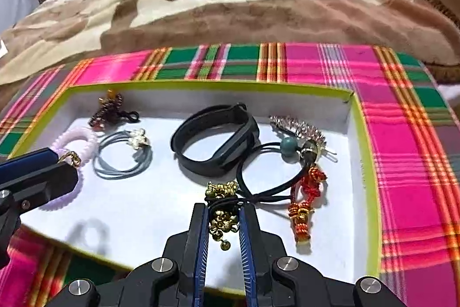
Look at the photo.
Q1. If you kept only the pixel columns with index below width / 2, would the part of the yellow-rimmed white tray at [121, 223] still be visible?
A1. Yes

Q2. If the photo were flipped vertically, which side would the yellow-rimmed white tray at [121, 223] be on, right or left?
A2. Left

